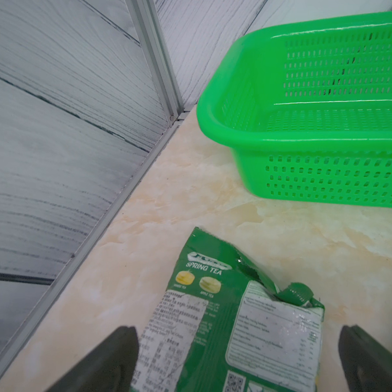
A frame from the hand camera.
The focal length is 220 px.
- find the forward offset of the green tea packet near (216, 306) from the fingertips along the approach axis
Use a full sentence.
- For the fingertips to be even with the green tea packet near (216, 306), the arm must advance 4.5 centimeters.
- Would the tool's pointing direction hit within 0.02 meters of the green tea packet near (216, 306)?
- no
